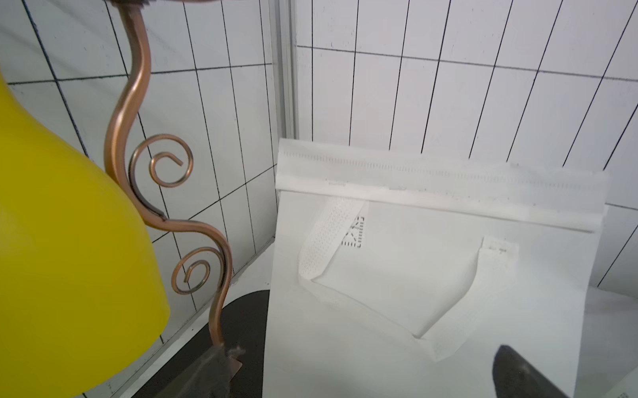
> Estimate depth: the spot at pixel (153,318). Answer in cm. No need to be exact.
16 cm
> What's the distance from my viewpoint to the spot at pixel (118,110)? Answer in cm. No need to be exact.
17 cm
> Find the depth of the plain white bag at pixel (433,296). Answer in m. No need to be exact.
0.18 m
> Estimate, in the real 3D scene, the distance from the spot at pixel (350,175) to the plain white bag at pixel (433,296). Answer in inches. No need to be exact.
4 in
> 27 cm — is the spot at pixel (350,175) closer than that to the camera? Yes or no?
yes
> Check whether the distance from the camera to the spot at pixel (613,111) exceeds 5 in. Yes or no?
yes
